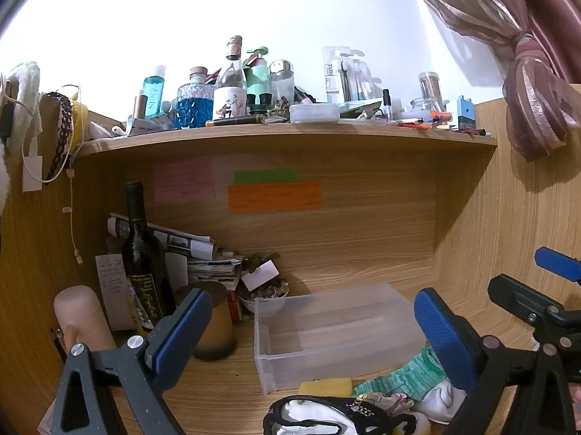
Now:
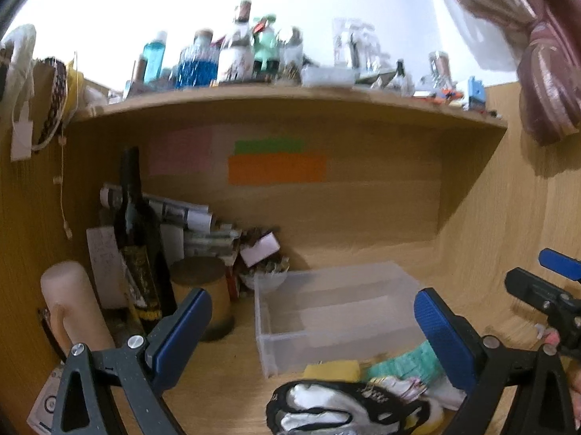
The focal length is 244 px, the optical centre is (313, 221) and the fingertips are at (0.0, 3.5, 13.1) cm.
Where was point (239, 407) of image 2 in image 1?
[238, 420]
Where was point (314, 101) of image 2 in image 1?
[303, 135]
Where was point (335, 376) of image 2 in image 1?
[327, 392]
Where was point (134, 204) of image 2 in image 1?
[141, 234]
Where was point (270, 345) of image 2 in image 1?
[268, 365]
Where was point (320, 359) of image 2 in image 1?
[315, 378]
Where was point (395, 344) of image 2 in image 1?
[385, 363]
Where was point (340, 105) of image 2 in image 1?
[329, 138]
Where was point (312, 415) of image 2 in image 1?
[304, 427]
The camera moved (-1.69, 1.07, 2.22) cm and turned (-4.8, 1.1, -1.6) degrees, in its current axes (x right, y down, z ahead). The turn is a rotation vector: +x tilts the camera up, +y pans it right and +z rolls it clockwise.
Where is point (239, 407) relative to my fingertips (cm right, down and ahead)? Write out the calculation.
Same point in image 1: (238, 420)
Lens distortion: too large to triangulate
Estimated depth ~ 20.9 cm
Right of the camera ~ -8.5 cm
Down from the camera ~ 21.2 cm
From the fingertips = (right, down, depth) - fingertips = (-8.5, 21.2, 20.9) - (0.0, 3.5, 13.1) = (-8.5, 17.7, 7.8) cm
If I closed now, would that point be between the fingertips? no
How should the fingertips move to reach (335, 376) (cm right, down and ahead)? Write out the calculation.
Same point in image 1: (327, 392)
Lens distortion: too large to triangulate
Estimated depth ~ 22.4 cm
Right of the camera ~ 2.4 cm
Down from the camera ~ 16.7 cm
From the fingertips = (right, down, depth) - fingertips = (2.4, 16.7, 22.4) - (0.0, 3.5, 13.1) = (2.4, 13.2, 9.3) cm
If I closed now, would that point be between the fingertips? no
